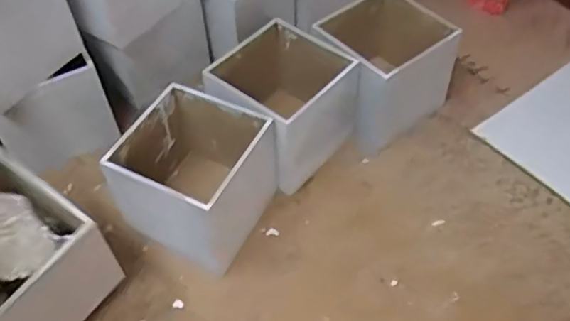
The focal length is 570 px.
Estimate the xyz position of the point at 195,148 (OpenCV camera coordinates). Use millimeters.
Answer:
(-94, -12, 599)

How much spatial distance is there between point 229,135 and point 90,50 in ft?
0.56

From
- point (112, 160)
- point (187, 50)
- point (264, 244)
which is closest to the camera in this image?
point (112, 160)

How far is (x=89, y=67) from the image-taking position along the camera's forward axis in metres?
0.58

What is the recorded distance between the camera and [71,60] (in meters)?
0.57

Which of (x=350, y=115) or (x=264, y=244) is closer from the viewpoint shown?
(x=264, y=244)

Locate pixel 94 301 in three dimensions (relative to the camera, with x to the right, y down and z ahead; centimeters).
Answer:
(-16.1, 11.9, 48.0)

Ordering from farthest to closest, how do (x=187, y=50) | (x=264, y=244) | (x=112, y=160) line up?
(x=187, y=50)
(x=264, y=244)
(x=112, y=160)

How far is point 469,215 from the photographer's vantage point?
1.861 ft

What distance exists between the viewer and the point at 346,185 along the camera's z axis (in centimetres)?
59.8

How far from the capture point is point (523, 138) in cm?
62.5

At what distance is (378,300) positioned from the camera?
51.6 cm

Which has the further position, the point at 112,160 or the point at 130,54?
the point at 130,54

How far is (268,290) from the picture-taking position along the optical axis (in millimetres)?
523

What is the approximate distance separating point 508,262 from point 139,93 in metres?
0.43

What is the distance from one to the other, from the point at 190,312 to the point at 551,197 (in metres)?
0.38

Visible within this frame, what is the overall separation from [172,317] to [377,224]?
0.22 m

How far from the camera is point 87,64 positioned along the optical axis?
22.84 inches

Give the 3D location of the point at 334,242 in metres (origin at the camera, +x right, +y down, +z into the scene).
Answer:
(0.048, 0.080, 0.555)

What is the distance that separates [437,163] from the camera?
2.001 feet

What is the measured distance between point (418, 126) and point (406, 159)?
0.176 feet

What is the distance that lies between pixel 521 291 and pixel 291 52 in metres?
0.33

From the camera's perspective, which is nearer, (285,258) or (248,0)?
(285,258)
